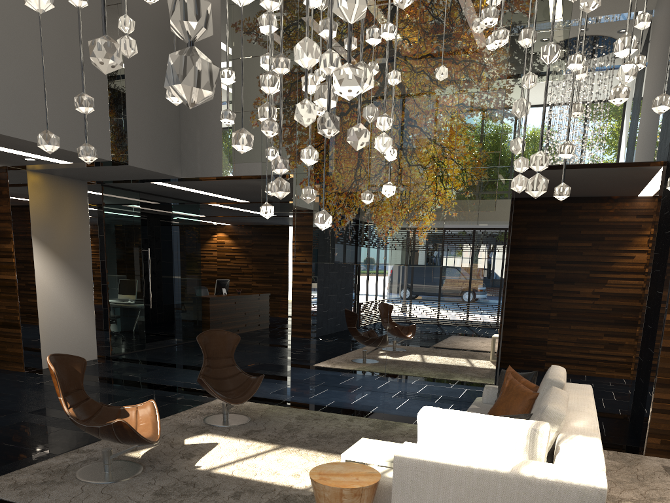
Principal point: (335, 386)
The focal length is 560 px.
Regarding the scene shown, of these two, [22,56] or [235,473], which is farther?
[22,56]

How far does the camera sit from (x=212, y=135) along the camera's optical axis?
7.81 metres

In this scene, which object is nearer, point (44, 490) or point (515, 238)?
point (44, 490)

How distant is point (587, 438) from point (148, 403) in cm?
324

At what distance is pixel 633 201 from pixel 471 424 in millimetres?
7359

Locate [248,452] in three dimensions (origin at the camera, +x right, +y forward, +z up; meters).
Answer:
(-0.75, 4.94, -0.57)

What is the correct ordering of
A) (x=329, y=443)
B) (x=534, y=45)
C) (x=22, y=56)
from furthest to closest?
1. (x=534, y=45)
2. (x=22, y=56)
3. (x=329, y=443)

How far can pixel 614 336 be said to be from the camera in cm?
899

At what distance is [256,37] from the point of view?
6359 millimetres

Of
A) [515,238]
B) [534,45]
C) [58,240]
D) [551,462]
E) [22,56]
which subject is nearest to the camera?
[551,462]

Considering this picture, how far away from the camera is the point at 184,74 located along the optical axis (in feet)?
1.44

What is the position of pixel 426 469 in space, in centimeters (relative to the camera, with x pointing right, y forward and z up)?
(47, 292, -42)

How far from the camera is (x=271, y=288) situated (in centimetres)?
1769

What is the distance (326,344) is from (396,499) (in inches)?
192

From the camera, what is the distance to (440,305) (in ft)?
23.1

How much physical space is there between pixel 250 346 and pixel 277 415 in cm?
532

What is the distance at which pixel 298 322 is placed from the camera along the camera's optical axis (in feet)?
25.7

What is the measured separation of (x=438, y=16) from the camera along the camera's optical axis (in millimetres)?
5604

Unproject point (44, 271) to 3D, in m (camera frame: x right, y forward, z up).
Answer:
(-4.25, 8.25, 1.69)

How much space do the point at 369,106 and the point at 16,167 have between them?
25.6 ft

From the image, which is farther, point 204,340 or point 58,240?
point 58,240

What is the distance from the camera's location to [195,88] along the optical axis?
0.45 metres

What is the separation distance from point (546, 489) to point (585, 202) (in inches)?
297
